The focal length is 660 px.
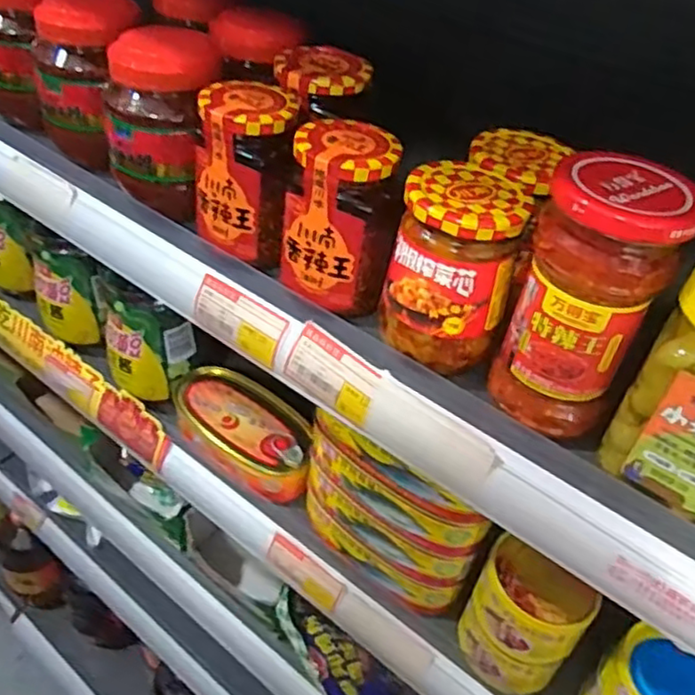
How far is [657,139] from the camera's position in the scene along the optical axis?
57.9cm

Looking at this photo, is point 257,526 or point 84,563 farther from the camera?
point 84,563

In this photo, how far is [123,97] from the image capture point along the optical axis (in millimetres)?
415

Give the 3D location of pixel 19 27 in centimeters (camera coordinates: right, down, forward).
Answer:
(-26.1, -25.7, 50.6)

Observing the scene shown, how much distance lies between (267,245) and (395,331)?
109 millimetres

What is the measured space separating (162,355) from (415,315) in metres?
0.30

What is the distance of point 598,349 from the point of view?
12.23 inches

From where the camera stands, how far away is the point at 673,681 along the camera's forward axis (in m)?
0.42

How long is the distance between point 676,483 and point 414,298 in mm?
151

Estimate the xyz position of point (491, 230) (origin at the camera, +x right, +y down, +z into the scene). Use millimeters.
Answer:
(68, -57, 310)

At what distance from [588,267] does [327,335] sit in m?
0.16

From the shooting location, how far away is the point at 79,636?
1314 mm

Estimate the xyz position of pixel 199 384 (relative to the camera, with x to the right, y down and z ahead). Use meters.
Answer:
(-0.134, 0.031, 0.599)

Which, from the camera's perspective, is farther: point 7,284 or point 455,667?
point 7,284

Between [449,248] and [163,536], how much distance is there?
0.57 meters

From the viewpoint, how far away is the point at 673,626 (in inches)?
12.41

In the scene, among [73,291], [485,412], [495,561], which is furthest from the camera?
[73,291]

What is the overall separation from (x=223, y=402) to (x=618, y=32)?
47.7 cm

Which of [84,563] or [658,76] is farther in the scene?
[84,563]

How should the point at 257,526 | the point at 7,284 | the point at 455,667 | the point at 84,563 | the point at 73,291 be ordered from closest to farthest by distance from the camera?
the point at 455,667 → the point at 257,526 → the point at 73,291 → the point at 7,284 → the point at 84,563

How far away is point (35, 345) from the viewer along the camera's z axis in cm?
67.5

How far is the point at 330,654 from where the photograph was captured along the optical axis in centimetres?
60.9

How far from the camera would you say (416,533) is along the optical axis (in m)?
0.45
